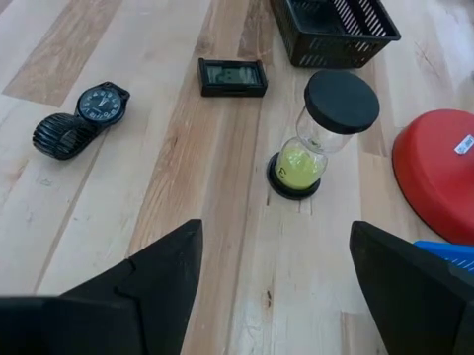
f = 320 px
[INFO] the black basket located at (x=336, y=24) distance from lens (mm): 400
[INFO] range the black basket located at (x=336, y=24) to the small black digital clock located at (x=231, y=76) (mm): 186
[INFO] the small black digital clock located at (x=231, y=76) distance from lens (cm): 30.3
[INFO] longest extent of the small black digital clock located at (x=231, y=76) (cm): 6.2
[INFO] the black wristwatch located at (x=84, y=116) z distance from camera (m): 0.250
